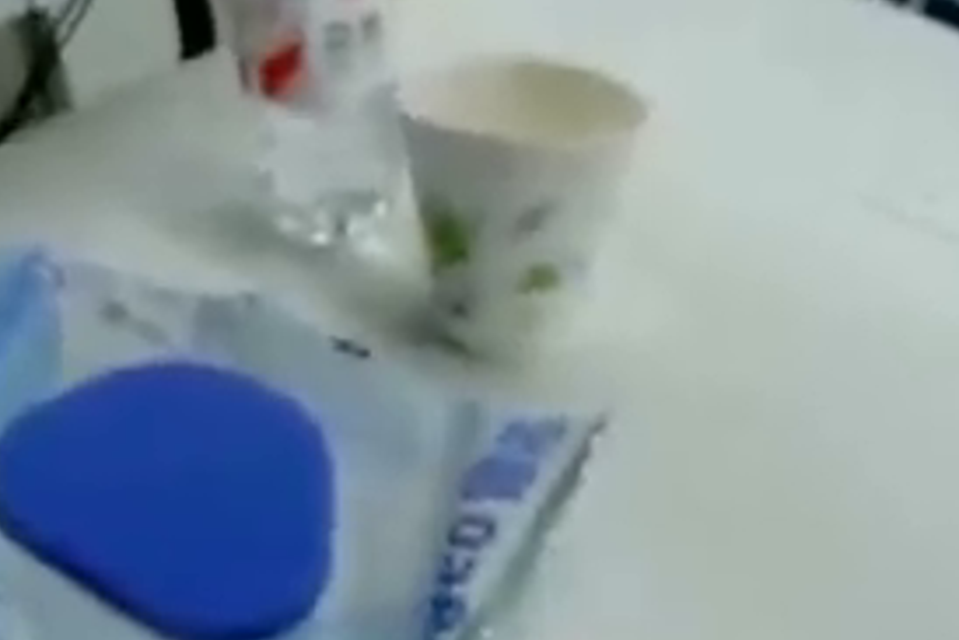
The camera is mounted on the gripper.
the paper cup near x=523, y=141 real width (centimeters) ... 5.6
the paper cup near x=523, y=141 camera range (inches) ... 7.0
